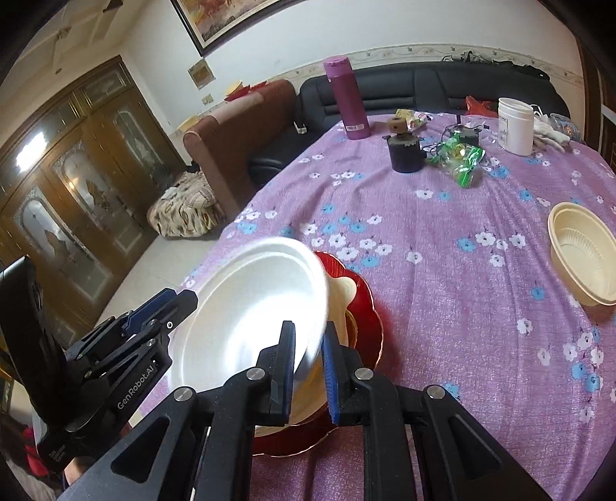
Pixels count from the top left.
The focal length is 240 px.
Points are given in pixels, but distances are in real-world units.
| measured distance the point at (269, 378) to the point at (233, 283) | 0.132 metres. |
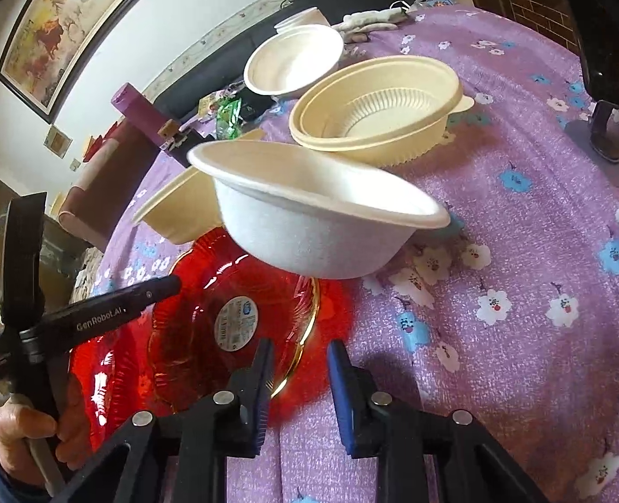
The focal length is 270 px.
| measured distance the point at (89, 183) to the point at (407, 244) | 1.582 metres. |
